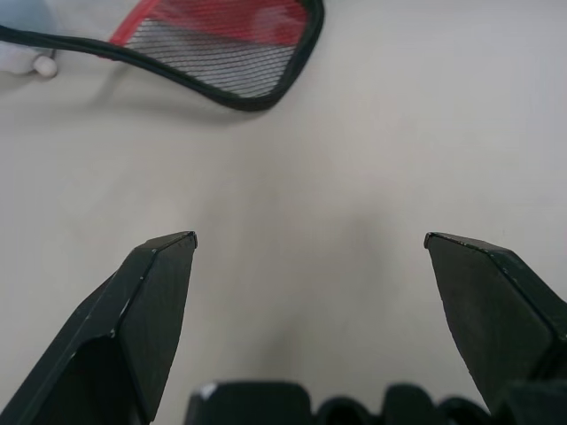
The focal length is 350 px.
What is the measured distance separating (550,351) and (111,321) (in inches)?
2.96

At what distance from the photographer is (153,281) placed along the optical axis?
0.232ft

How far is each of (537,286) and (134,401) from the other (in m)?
0.08

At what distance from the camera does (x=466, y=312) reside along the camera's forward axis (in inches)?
3.24

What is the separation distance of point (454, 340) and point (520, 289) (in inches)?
1.16

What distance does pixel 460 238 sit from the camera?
0.09 metres

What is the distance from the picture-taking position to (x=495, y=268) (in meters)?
0.07

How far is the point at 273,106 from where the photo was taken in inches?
8.40

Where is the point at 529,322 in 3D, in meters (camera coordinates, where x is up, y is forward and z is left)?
(-0.020, 0.063, -0.045)

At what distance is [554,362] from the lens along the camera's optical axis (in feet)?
0.20

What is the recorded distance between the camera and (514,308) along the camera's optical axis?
0.218 feet

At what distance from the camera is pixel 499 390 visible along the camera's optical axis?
70mm

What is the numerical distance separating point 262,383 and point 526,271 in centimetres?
5.7

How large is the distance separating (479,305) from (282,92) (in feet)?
0.55

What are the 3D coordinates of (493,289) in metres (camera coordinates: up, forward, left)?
(-0.016, 0.072, -0.044)

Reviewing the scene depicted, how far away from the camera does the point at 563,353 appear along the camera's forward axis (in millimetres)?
58

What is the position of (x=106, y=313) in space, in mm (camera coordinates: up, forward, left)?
(-18, 61, 31)

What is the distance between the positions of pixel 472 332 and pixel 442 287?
17 millimetres
